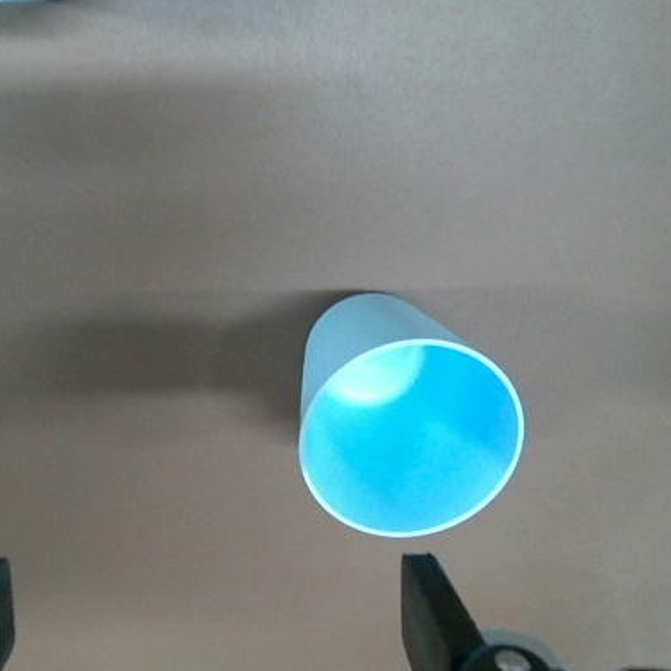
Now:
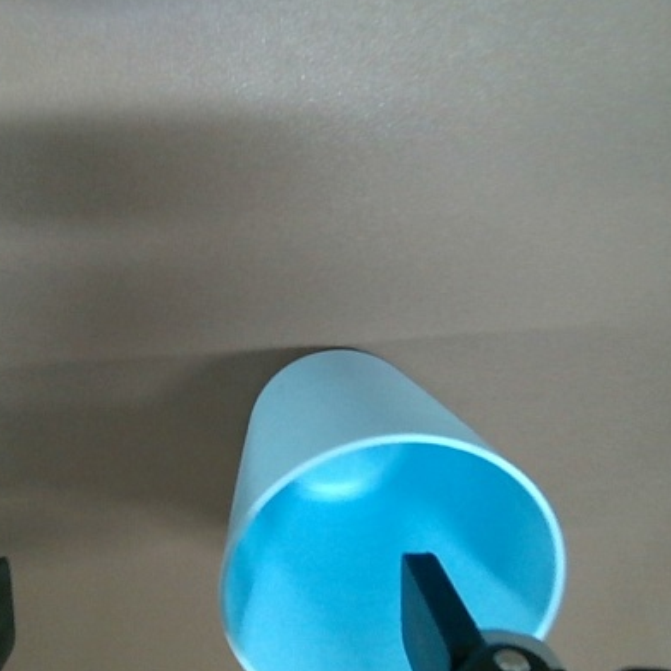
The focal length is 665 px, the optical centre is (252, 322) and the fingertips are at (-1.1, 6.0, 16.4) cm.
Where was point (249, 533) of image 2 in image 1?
[311, 415]
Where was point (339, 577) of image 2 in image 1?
[374, 454]
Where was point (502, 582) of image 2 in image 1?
[484, 447]
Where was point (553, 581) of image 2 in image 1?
[517, 442]
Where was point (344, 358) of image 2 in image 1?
[379, 300]
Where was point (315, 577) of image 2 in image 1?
[357, 454]
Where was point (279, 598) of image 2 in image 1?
[334, 462]
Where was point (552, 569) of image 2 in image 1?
[516, 434]
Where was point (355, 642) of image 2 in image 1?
[385, 493]
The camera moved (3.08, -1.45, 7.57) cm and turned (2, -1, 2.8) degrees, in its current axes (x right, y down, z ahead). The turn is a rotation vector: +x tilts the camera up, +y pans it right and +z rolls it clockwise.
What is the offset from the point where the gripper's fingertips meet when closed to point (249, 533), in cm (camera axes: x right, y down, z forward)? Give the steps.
Match in image 1: (311, 415)
Lens distortion: small
With the camera's turn undone = (311, 415) rotated by (-2, 1, -2.8) degrees = (328, 436)
Shift in y = 436 - 533 = -97 px
Pixels from centre = 436 - 322 = 114 px
Depth = (focal length × move down - pixels from centre × move ahead) / shift = (665 × (-1.45) - 114 × 7.57) / (-97) = (-964.25 - 862.98) / (-97) = -1827.23 / (-97) = 18.8 cm
Right of the camera = (x - centre x) × depth / focal length = (249 - 252) × 18.8 / 665 = -0.1 cm
Down from the camera = (y - centre y) × depth / focal length = (533 - 322) × 18.8 / 665 = 6.0 cm
Offset = (right, down, depth) - fingertips = (-0.1, 6.0, 18.8) - (-1.1, 6.0, 16.4) = (1.0, 0.0, 2.4) cm
Between the fingers? no
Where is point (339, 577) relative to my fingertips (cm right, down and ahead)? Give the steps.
Match in image 1: (374, 454)
Lens distortion: small
With the camera's turn undone = (374, 454) rotated by (-2, 1, -2.8) degrees = (394, 472)
Shift in y = 472 - 577 = -105 px
Pixels from centre = 472 - 322 = 150 px
Depth = (focal length × move down - pixels from centre × move ahead) / shift = (665 × (-1.45) - 150 × 7.57) / (-105) = (-964.25 - 1135.5) / (-105) = -2099.75 / (-105) = 20.0 cm
Right of the camera = (x - centre x) × depth / focal length = (339 - 252) × 20.0 / 665 = 2.6 cm
Down from the camera = (y - centre y) × depth / focal length = (577 - 322) × 20.0 / 665 = 7.7 cm
Offset = (right, down, depth) - fingertips = (2.6, 7.7, 20.0) - (-1.1, 6.0, 16.4) = (3.7, 1.7, 3.6) cm
Between the fingers? no
